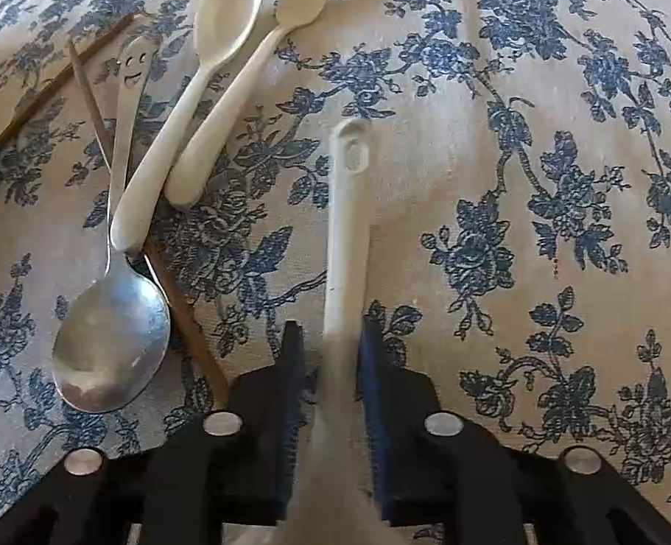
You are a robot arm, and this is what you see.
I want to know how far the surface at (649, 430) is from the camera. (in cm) 11.4 cm
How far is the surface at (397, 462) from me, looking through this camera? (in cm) 7.4 cm
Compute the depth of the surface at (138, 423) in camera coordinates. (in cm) 12.4 cm
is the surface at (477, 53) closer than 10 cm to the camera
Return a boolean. false
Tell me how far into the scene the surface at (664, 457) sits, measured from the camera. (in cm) 10.9 cm
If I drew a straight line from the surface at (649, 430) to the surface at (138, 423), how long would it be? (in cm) 15.9 cm
